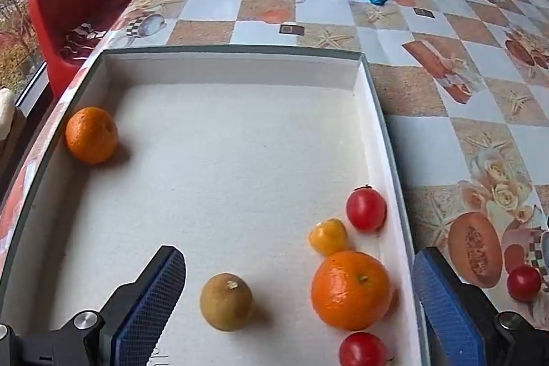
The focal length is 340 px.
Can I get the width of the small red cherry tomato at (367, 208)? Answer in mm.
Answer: 22 millimetres
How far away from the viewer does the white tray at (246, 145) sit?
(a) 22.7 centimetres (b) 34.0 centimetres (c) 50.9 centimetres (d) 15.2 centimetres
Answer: a
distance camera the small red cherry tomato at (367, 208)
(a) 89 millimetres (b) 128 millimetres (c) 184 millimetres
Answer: c
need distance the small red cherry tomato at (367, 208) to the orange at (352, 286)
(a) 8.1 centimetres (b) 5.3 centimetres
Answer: b
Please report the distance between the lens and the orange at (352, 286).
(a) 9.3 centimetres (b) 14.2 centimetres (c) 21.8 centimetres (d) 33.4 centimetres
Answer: b
